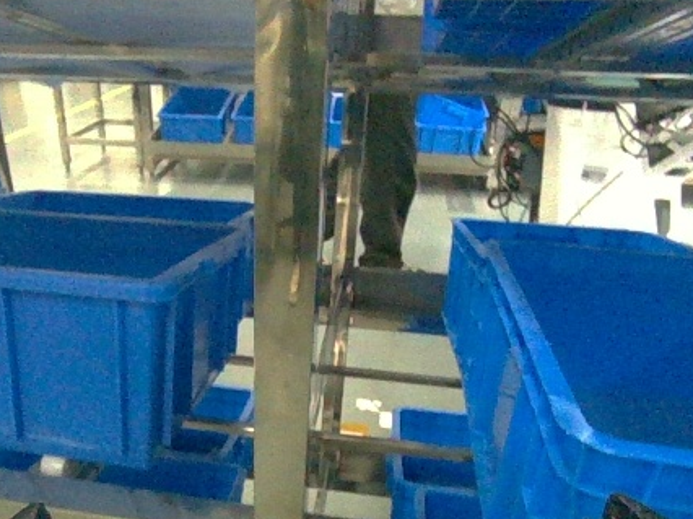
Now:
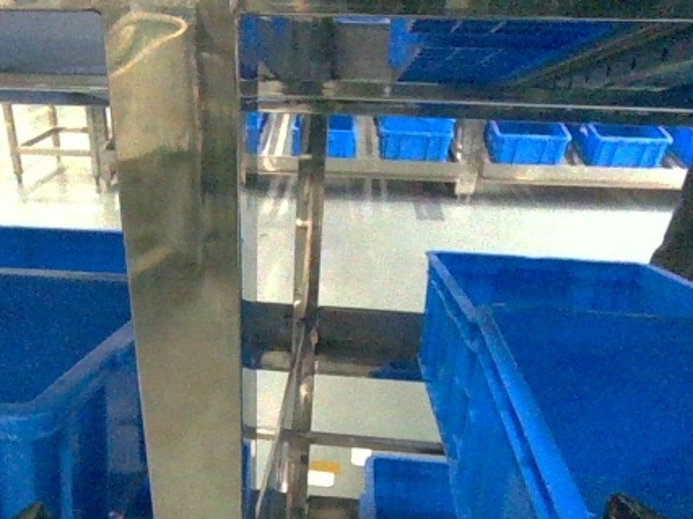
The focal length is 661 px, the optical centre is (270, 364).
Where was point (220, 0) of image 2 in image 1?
out of view
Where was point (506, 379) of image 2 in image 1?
[504, 282]
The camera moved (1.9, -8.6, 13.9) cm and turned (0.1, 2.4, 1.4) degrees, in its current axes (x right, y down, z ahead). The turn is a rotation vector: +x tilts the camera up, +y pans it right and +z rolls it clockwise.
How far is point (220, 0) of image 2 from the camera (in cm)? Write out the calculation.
Match in image 1: out of view, so can't triangulate
Depth by eye ~ 16.8 cm
